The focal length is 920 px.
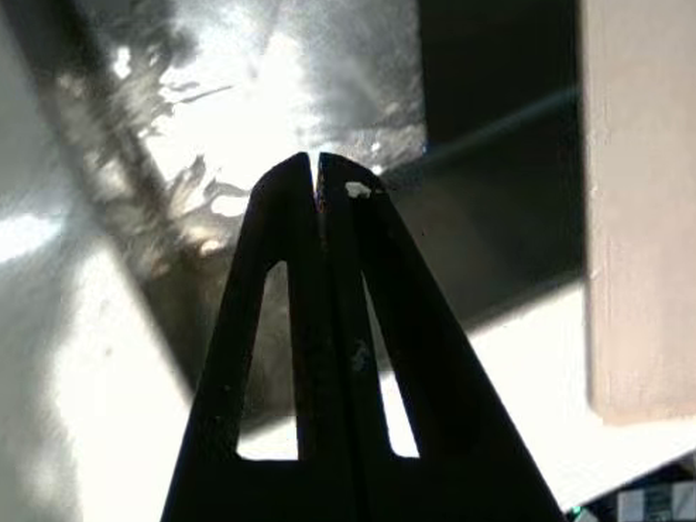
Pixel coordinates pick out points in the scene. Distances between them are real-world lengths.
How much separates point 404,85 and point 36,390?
32.7 centimetres

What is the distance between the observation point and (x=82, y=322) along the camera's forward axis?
359mm

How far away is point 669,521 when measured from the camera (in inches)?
45.04

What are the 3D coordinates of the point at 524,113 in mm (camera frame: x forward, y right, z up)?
(611, 112, 96)

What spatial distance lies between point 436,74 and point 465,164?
0.061 metres

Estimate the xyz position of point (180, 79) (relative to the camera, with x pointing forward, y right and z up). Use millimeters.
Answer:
(558, -105, 112)

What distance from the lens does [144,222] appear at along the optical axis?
1.843 feet

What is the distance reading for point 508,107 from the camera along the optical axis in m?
0.610

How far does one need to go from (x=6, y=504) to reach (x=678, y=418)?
0.296 metres

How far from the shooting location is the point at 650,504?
1.163m

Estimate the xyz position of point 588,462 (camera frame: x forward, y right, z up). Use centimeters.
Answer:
(43.1, 10.5, -9.0)

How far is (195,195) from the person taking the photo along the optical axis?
1.882ft

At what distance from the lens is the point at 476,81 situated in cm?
60.3

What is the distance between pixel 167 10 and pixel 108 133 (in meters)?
0.084

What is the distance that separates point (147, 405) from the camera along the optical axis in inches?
14.71

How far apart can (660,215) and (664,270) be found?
0.97 inches

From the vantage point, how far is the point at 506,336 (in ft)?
1.332
